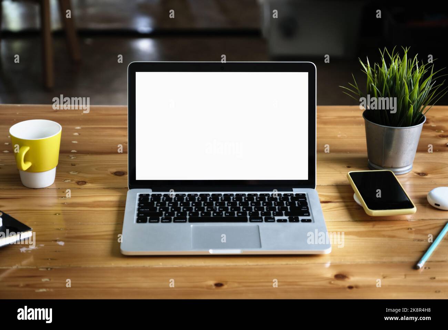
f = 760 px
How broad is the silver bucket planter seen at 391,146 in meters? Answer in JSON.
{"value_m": 0.09}
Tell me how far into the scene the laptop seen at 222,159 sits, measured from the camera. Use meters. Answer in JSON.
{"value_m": 1.24}
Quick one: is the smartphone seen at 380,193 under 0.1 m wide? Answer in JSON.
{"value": true}
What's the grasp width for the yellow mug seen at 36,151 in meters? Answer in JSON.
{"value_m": 0.07}
